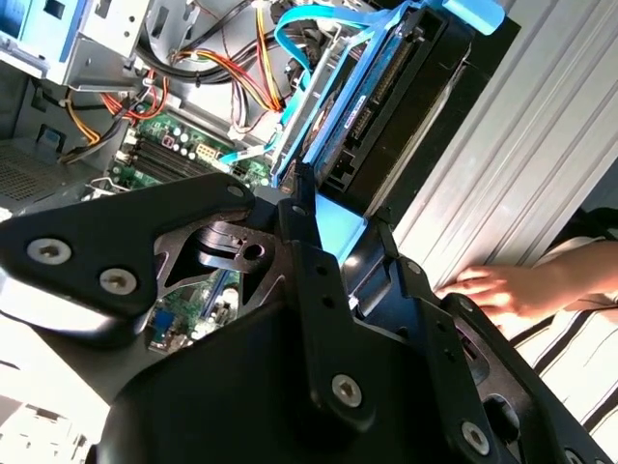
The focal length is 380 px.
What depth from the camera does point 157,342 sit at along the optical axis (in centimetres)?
46.1

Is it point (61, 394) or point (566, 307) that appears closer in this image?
point (61, 394)

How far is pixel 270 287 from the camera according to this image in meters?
0.095

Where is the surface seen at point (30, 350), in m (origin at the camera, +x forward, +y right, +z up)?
(0.062, -0.045, -0.020)

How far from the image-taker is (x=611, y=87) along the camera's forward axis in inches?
17.43

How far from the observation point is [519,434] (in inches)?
3.45

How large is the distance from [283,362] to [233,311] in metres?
0.433

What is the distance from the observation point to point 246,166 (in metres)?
0.430

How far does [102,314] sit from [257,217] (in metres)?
0.057

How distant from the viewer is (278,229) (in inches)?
4.19

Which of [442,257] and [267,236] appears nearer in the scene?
[267,236]

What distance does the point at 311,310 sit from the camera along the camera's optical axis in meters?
0.077

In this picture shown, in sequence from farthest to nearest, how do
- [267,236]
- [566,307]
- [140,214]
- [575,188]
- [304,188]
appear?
[566,307], [575,188], [304,188], [267,236], [140,214]

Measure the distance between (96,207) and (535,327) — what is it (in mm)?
606

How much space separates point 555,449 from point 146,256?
0.092m

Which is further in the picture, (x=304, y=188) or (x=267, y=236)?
(x=304, y=188)

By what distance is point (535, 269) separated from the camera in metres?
0.502

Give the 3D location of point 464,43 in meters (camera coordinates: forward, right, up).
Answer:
(0.143, 0.059, 0.070)

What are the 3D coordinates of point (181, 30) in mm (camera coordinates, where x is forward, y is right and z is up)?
(345, -115, 182)

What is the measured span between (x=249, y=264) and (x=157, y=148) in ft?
1.140

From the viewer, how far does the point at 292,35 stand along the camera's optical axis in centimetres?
34.0

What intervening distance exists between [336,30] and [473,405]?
0.338 meters

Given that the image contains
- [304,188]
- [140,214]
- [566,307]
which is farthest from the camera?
[566,307]
